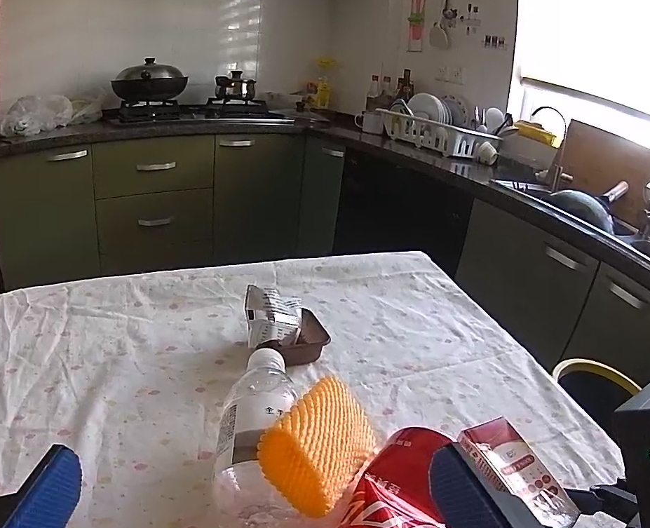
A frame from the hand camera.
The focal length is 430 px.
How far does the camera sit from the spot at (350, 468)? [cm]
That's 24.4 centimetres.
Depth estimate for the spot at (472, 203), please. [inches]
It's roughly 44.6 inches from the lens.
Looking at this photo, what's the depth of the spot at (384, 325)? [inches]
Somewhere near 19.8 inches.
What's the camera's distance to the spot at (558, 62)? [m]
Roughly 1.366 metres.
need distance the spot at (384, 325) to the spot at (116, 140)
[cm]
They're about 127.6 centimetres apart.
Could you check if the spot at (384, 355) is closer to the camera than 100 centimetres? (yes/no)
Yes.
